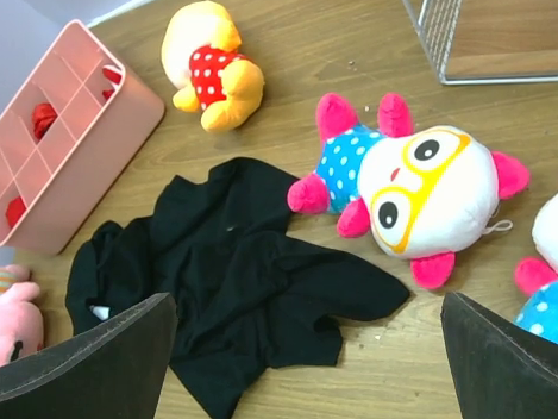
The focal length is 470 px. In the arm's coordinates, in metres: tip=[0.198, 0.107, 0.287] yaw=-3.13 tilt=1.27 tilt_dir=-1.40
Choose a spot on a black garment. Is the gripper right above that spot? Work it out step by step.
Black garment: pixel (257, 292)
Spot straight below the gripper: (482, 373)
Offset right in the picture ≈ -0.202 m
Offset up in the picture ≈ 0.088 m
Picture right, in the arm's axes = (cos(yaw), sin(yaw)) = (cos(-3.13), sin(-3.13)) = (-1.000, -0.012)
Picture up, in the arm's axes = (-sin(yaw), cos(yaw)) = (0.012, -1.000)
Move = offset right × picture right + offset up × picture up = -0.202 × (-1.000, -0.012) + 0.088 × (0.012, -1.000) = (0.203, -0.086) m
Goal = tip + move = (0.198, 0.107) + (0.203, -0.086) = (0.401, 0.021) m
Length of the move = √(0.203² + (-0.086)²) = 0.220 m
Lined up (within 0.02 m)? 0.220 ≥ 0.02, so no
